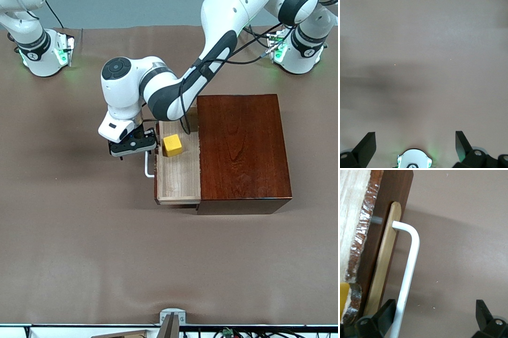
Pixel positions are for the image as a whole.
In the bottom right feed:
[INFO] distance camera to the handle at (408, 271) (centimeters): 13.9
[INFO] finger alignment to the handle at (408, 271) (centimeters; count right and up as positive): -2.6, 4.8
